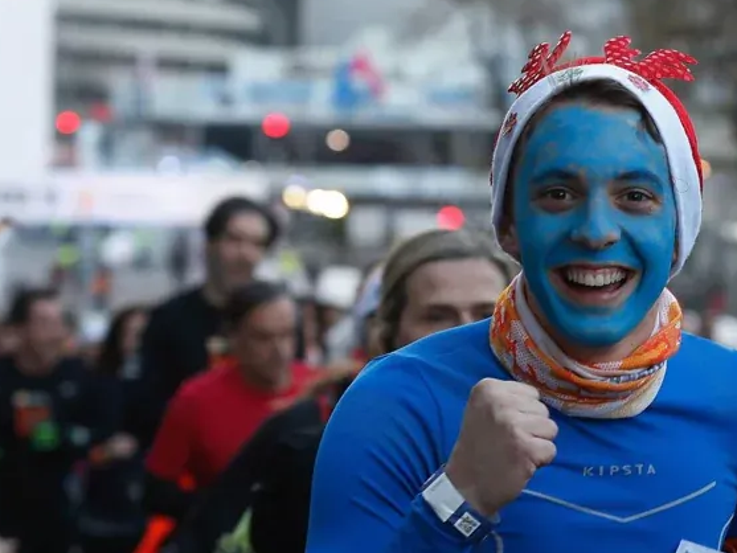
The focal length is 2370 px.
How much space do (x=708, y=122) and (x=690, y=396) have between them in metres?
53.6

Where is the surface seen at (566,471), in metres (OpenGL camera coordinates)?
(0.24, -0.24, -2.86)

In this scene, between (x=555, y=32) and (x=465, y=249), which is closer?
(x=465, y=249)

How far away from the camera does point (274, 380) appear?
683cm

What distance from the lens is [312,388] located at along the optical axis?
539 centimetres

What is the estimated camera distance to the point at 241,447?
5528mm

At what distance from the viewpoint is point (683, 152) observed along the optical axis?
2927 millimetres

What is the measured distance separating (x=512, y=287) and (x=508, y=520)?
0.30 meters

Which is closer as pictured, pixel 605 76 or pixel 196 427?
pixel 605 76

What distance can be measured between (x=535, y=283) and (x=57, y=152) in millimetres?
72744

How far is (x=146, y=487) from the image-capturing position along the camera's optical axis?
6860mm

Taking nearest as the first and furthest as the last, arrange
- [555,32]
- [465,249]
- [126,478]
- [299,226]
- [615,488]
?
[615,488]
[465,249]
[126,478]
[555,32]
[299,226]

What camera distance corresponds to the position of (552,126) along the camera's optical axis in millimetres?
2901

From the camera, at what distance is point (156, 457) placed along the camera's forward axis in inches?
268

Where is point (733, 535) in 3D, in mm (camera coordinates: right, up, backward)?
(479, -340, -3100)

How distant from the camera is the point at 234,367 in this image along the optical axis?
6.92 metres

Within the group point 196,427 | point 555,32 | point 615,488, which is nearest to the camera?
point 615,488

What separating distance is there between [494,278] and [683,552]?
5.58ft

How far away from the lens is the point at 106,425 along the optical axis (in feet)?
36.8

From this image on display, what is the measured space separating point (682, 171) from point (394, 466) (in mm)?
513

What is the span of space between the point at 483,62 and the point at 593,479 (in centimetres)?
4832

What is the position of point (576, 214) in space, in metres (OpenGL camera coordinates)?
(0.25, 0.07, -2.85)

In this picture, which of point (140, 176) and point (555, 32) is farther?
point (555, 32)
